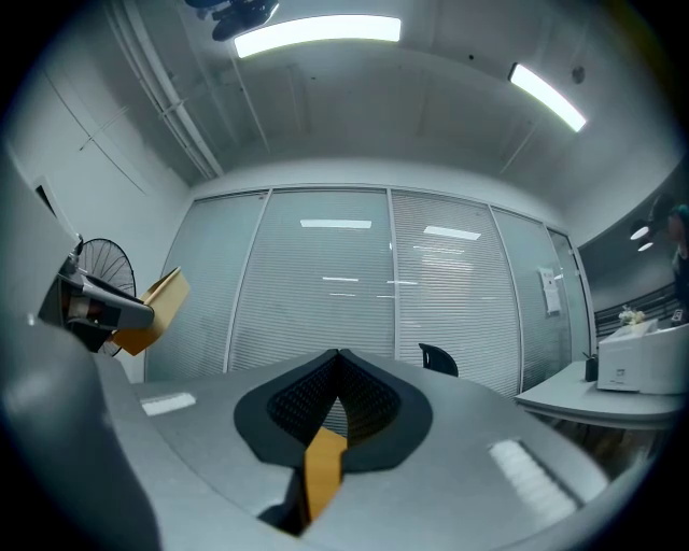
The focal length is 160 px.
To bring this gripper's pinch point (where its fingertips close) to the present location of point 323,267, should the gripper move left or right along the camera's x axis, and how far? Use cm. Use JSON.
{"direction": "left", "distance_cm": 11.9}

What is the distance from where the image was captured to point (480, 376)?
74.0cm

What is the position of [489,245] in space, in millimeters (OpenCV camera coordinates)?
(1177, -225, 1046)

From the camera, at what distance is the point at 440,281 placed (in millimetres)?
965

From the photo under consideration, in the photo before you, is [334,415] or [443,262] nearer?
[334,415]

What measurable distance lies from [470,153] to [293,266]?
246.7cm

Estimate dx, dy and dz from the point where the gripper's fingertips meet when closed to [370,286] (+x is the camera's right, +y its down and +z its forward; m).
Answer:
(0.175, 0.026, 0.871)

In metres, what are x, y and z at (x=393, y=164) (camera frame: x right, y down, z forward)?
(0.490, -1.069, 1.377)

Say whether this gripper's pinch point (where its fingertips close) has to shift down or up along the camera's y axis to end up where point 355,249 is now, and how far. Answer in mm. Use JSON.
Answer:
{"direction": "up", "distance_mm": 217}

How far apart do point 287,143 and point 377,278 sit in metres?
1.88

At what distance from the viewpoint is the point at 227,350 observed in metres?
0.86

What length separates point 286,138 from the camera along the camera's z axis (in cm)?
155.8

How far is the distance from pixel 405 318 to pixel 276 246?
97.5 centimetres

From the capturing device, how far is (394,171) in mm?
1338

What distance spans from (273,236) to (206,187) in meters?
1.34

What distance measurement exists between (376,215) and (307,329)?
36.19 inches

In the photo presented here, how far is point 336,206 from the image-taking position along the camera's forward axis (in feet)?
3.97

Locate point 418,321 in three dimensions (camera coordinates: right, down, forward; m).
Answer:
(0.441, 0.279, 0.889)

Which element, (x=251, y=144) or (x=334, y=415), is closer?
(x=334, y=415)

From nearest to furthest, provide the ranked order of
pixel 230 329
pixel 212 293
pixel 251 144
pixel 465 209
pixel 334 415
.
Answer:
pixel 334 415, pixel 230 329, pixel 212 293, pixel 465 209, pixel 251 144

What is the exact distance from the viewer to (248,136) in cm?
151.1

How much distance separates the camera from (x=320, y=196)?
1.26 metres

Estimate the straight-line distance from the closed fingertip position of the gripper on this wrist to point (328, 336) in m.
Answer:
0.84

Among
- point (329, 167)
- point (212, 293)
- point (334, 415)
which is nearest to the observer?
point (334, 415)

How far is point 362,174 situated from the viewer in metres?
1.33

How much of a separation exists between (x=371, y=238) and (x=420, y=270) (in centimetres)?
38.8

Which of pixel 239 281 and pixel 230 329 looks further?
pixel 239 281
